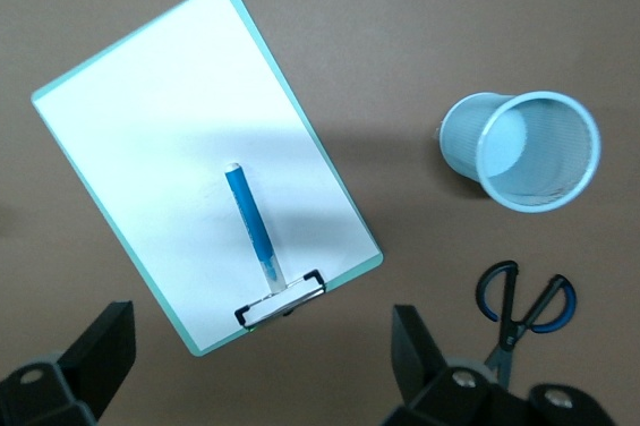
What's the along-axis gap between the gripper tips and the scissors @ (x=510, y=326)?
Close to 25.5 cm.
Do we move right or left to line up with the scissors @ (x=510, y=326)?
The scissors @ (x=510, y=326)? right.
